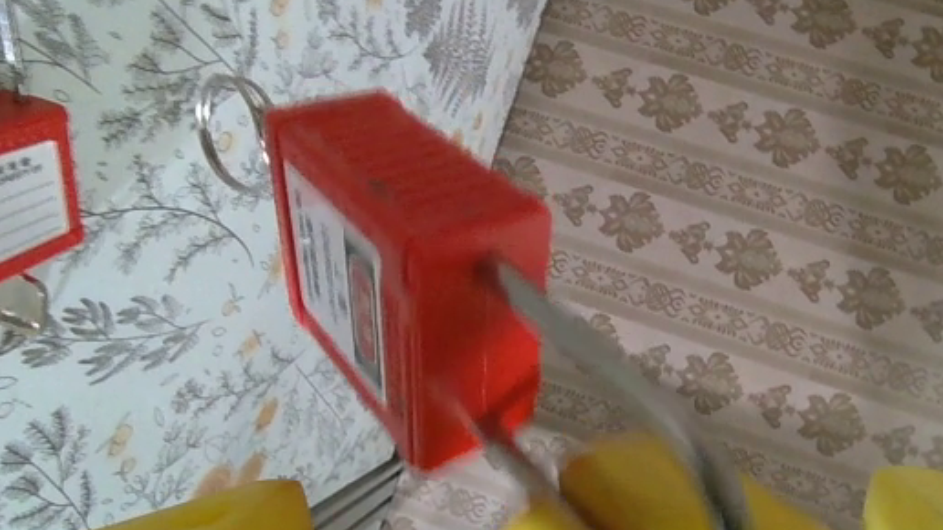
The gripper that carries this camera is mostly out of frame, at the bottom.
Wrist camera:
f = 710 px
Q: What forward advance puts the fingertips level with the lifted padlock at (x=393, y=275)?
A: roughly 1 cm
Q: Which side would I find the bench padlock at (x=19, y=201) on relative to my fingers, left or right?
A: left
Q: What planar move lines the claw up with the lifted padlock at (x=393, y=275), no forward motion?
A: left 2 cm, up 3 cm
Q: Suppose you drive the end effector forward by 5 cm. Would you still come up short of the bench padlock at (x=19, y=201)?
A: yep
